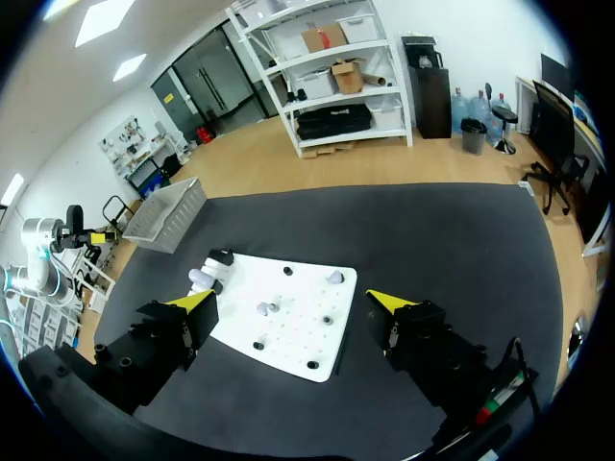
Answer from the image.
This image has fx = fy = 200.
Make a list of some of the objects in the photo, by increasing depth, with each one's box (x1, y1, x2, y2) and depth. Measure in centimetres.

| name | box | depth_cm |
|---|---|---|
| white perforated board | [210, 254, 357, 382] | 25.7 |
| white plastic storage box | [123, 178, 207, 254] | 65.1 |
| black cabinet | [409, 66, 452, 138] | 116.3 |
| cardboard box | [332, 60, 364, 94] | 123.8 |
| white metal shelf | [283, 85, 400, 113] | 132.3 |
| white plastic storage box | [297, 66, 337, 100] | 140.0 |
| white plastic storage box | [365, 96, 404, 131] | 145.1 |
| white metal shelf | [299, 128, 407, 149] | 166.3 |
| black bag | [297, 104, 371, 140] | 180.9 |
| black bag | [161, 154, 182, 179] | 380.5 |

